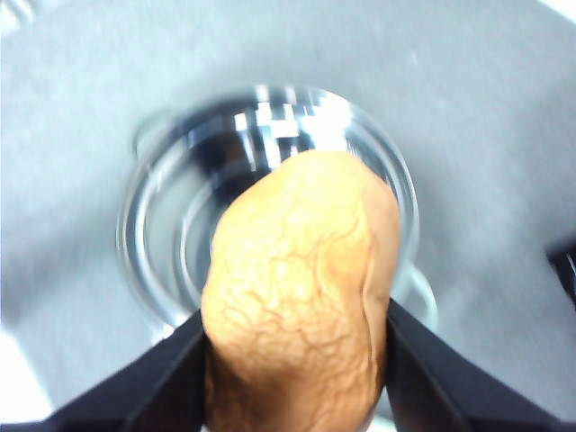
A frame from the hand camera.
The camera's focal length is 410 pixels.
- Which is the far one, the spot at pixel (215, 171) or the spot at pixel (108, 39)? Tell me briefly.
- My answer is the spot at pixel (108, 39).
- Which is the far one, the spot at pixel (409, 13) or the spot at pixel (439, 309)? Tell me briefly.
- My answer is the spot at pixel (409, 13).
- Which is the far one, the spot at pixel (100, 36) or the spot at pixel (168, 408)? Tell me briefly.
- My answer is the spot at pixel (100, 36).
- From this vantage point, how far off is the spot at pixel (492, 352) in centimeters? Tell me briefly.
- Its depth is about 40.0 cm.
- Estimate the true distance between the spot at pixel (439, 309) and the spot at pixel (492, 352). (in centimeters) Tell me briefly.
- 6.2 cm
